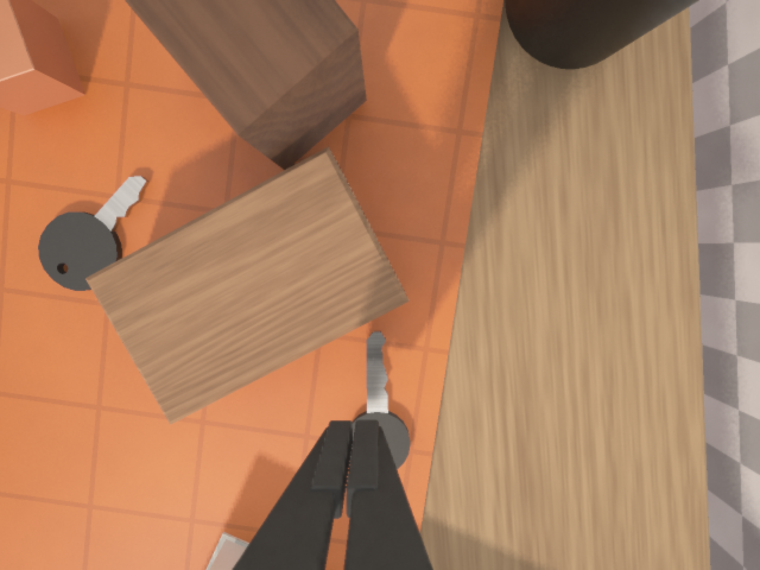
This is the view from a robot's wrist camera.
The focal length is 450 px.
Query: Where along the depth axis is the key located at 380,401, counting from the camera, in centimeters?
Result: Somewhere near 16.2 centimeters.
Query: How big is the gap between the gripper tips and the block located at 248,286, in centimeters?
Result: Estimated at 5.7 centimeters.
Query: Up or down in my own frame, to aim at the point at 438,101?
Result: Up from the camera's view.
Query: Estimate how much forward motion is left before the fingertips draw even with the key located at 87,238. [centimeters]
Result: Still 2.0 centimeters.
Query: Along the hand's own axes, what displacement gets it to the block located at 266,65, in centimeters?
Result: Approximately 1.8 centimeters to the left, 10.1 centimeters up and 3.0 centimeters back.
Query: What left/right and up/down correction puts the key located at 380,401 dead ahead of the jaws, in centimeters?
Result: Approximately 0.8 centimeters to the right and 0.3 centimeters up.
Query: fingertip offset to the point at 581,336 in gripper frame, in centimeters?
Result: 8.2 centimeters to the right, 2.6 centimeters up and 2.4 centimeters forward in the hand's frame.
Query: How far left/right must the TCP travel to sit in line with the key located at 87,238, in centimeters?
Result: It's 9.4 centimeters to the left.
